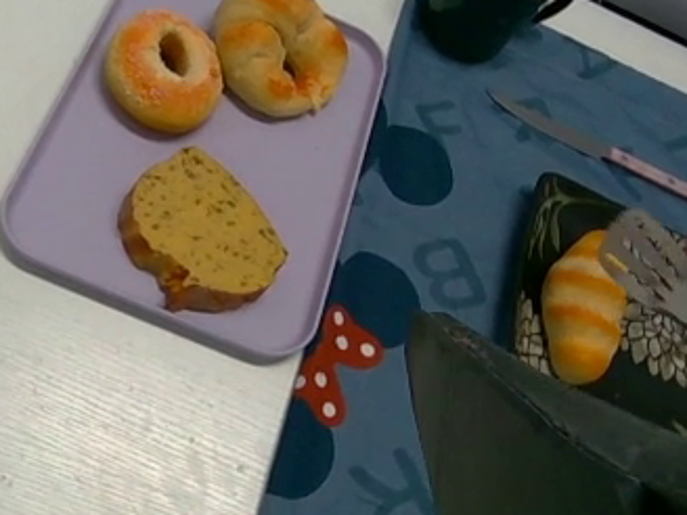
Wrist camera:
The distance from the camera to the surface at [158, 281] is 0.52 m.
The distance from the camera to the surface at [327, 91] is 0.64 m.
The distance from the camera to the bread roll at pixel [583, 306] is 0.61 m.
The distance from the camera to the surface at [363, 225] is 0.61 m.
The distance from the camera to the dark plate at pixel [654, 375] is 0.65 m.
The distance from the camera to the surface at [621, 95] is 0.80 m.
